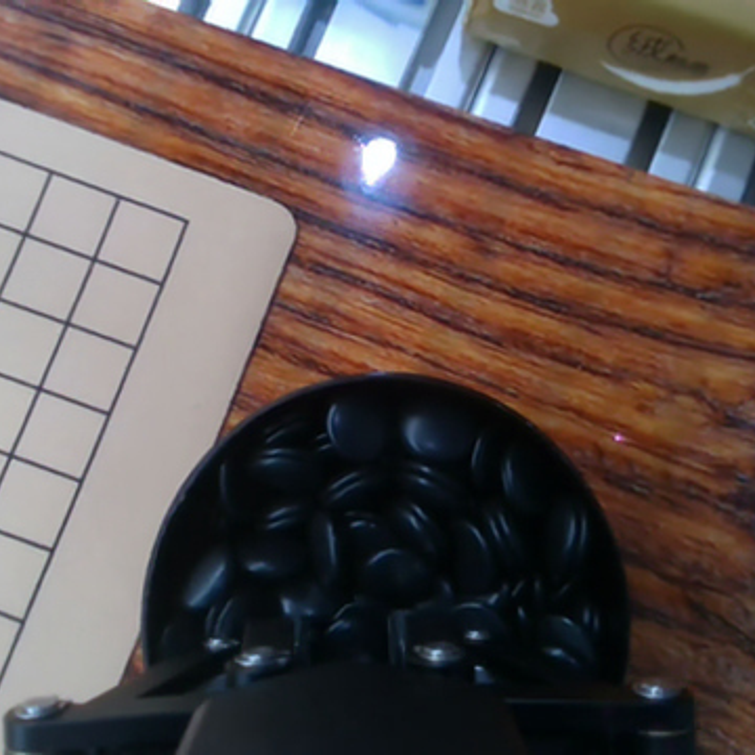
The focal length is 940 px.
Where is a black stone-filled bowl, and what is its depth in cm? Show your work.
Position in the image: (386, 500)
Edge pixels: (168, 513), (610, 533)
Size in the image = sqrt((610 - 168)^2 + (533 - 513)^2) = 442 px
Physical size: about 11.8 cm
Distance from the camera = focal length * physical size / size in the image = 940 * 11.8 / 442 = 25.1 cm
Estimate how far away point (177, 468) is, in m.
0.299
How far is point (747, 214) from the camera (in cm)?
31.4
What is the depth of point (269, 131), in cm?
31.6
